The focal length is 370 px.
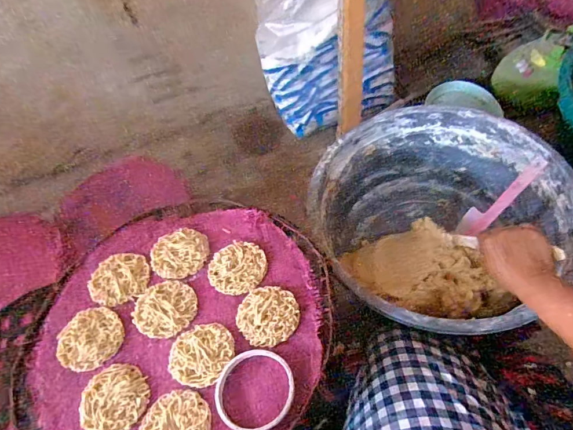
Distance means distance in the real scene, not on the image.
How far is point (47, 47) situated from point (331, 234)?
66.1 centimetres

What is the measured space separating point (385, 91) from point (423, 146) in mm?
236

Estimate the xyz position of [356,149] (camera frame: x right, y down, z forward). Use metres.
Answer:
(0.134, -0.117, 0.701)

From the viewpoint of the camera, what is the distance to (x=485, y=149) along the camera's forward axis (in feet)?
2.216

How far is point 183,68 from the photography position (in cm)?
89.4

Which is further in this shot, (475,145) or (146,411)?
(475,145)

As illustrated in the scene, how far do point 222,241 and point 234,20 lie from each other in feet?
1.862

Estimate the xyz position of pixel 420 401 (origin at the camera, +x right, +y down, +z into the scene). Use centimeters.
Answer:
(15.6, 21.6, 39.9)

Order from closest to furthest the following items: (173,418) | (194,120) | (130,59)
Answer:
1. (173,418)
2. (130,59)
3. (194,120)

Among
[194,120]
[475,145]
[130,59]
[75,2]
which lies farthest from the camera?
[194,120]

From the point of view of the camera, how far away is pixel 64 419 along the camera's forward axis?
0.419m

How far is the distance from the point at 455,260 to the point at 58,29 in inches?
33.25

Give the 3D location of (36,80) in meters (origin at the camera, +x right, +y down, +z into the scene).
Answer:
(-0.511, -0.269, 0.855)

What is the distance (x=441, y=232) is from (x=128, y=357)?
492 mm

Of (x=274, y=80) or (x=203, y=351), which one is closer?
(x=203, y=351)

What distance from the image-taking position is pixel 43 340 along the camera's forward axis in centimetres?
48.8

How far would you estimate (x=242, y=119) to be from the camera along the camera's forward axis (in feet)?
3.231

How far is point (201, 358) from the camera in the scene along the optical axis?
0.433 metres

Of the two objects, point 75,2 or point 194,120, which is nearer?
point 75,2

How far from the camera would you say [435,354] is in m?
0.450

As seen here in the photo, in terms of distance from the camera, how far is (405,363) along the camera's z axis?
0.445 m

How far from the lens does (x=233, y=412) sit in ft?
1.308

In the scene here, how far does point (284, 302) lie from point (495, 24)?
0.885 m
